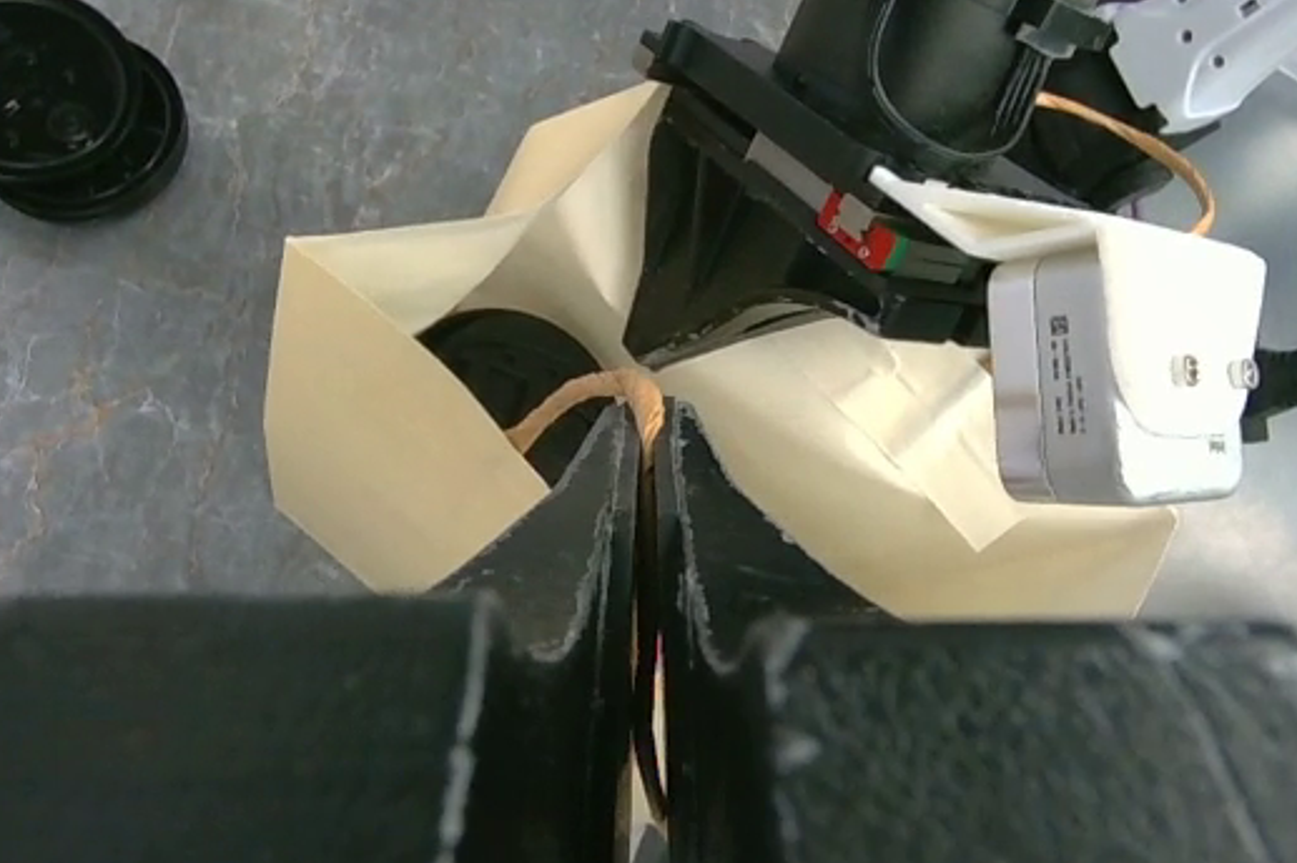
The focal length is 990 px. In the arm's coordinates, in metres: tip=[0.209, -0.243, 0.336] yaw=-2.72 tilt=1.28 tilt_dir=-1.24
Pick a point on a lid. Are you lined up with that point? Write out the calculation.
Lid: at (18, 84)
Spot straight below the gripper: (452, 607)
Error right in the picture ≈ -0.208 m
Error up in the picture ≈ 0.209 m
Picture right, in the arm's axes = (cos(yaw), sin(yaw)) = (cos(-2.72), sin(-2.72)) = (-0.912, -0.409)
Picture up, in the arm's axes = (-sin(yaw), cos(yaw)) = (0.409, -0.912)
Move = error right × picture right + error up × picture up = -0.208 × (-0.912, -0.409) + 0.209 × (0.409, -0.912) = (0.275, -0.106) m
Goal = tip + move = (0.209, -0.243) + (0.275, -0.106) = (0.484, -0.349) m
Distance to move = √(0.275² + (-0.106)²) = 0.295 m
Lined up (within 0.02 m)? 0.295 ≥ 0.02, so no
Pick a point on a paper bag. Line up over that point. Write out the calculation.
Paper bag: at (854, 435)
Spot straight below the gripper: (452, 607)
Error right in the picture ≈ 0.097 m
Error up in the picture ≈ 0.035 m
Picture right, in the arm's axes = (cos(yaw), sin(yaw)) = (cos(-2.72), sin(-2.72)) = (-0.912, -0.409)
Picture up, in the arm's axes = (-sin(yaw), cos(yaw)) = (0.409, -0.912)
Move = error right × picture right + error up × picture up = 0.097 × (-0.912, -0.409) + 0.035 × (0.409, -0.912) = (-0.074, -0.072) m
Goal = tip + move = (0.209, -0.243) + (-0.074, -0.072) = (0.135, -0.315) m
Distance to move = √((-0.074)² + (-0.072)²) = 0.103 m
Lined up before the move (within 0.02 m)? 0.103 ≥ 0.02, so no
